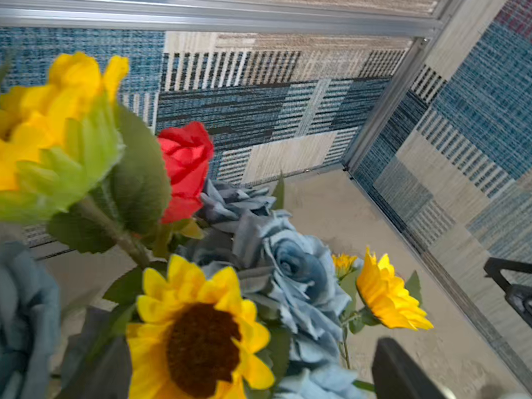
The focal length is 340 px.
Need depth of the close sunflower near (8, 163) from the camera. Give it in inches. Use a full sentence. Answer: From where the picture was taken, the close sunflower near (8, 163) is about 4.0 in away.
to point at the close sunflower near (8, 163) how must the gripper move in left right and up down
Give it in inches. Use a full sentence. Answer: For the TCP to aim directly at the close sunflower near (8, 163), the required in-plane correction is 3.1 in to the left and 1.6 in up.
